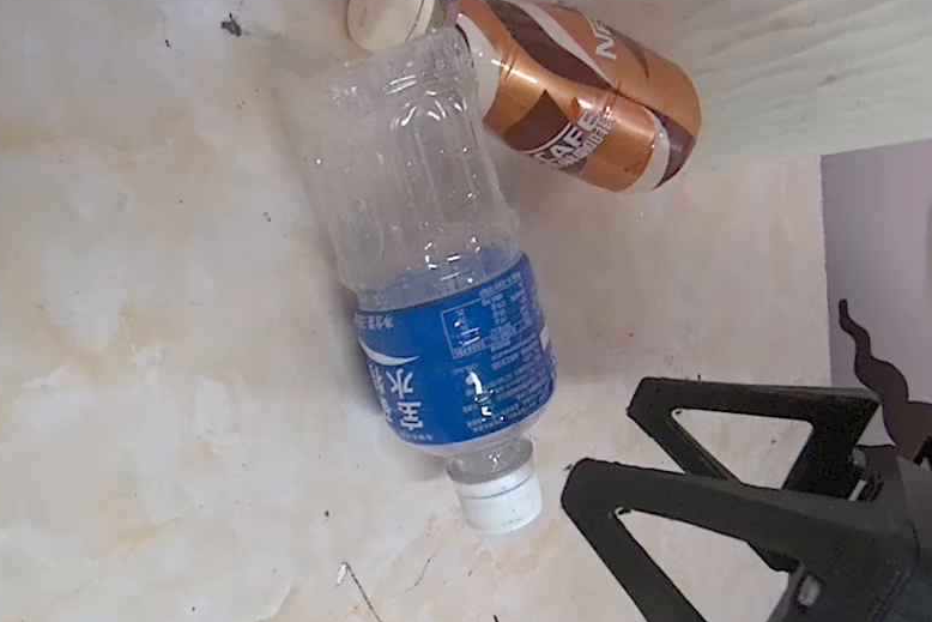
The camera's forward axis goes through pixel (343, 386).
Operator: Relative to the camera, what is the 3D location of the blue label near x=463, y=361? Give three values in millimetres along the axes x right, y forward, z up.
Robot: (33, 262, 0)
